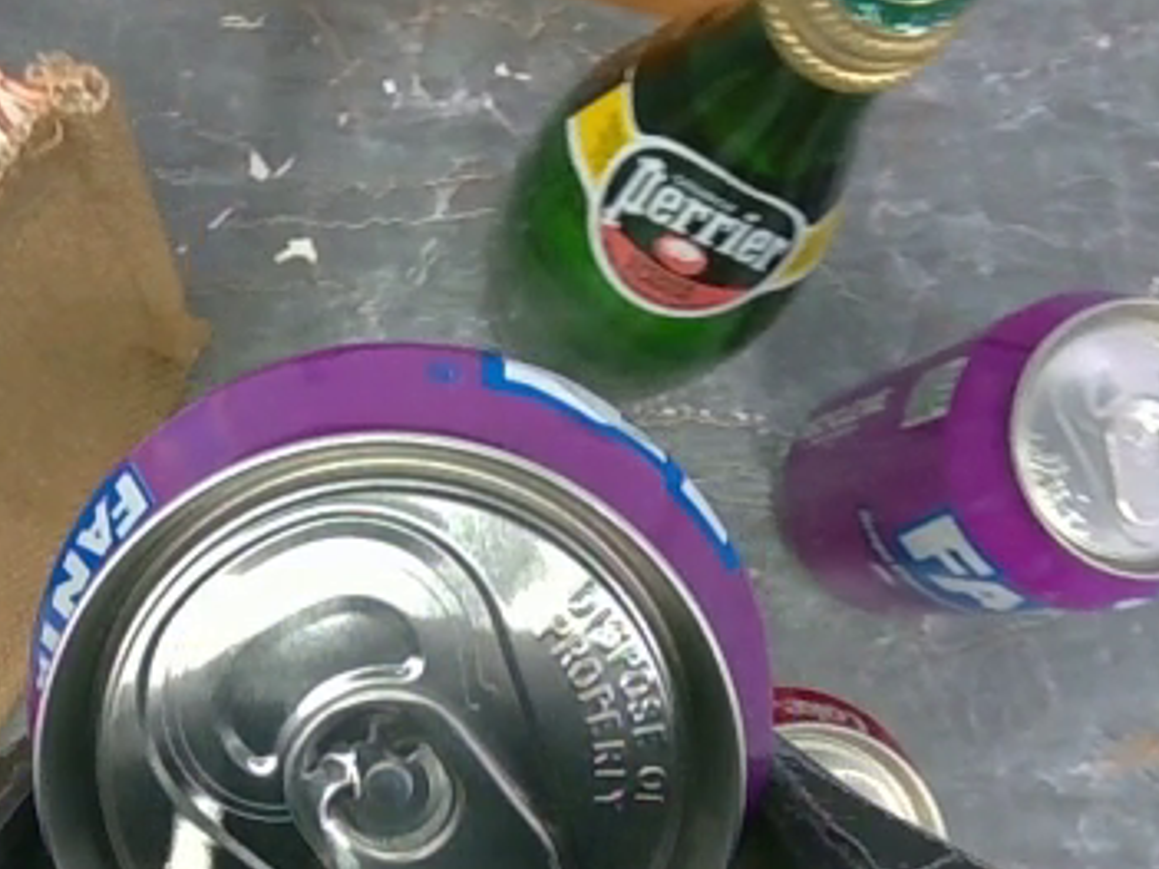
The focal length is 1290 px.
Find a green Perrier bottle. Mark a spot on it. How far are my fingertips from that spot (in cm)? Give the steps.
Where the fingertips would meet: pixel (406, 745), depth: about 14.9 cm
Green Perrier bottle: pixel (721, 170), depth: about 21.4 cm
Forward = object depth - fingertip depth = 21.4 - 14.9 = 6.5 cm
Right of the fingertips: about 5.2 cm
Down from the fingertips: about -8.8 cm
Total distance = sqrt(forward^2 + right^2 + down^2) = sqrt(6.5^2 + 5.2^2 + (-8.8)^2) = 12.1 cm
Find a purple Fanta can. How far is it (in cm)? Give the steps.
Location: (394, 712)
Opposite edges: (31, 723), (771, 723)
Span in the image = 771 - 31 = 740 px
Real span: about 6.2 cm
Distance = focal length * real span / span in the image = 1290 * 6.2 / 740 = 10.8 cm
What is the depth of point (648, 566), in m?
0.104
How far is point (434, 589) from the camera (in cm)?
10.4
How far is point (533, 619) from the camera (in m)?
0.104
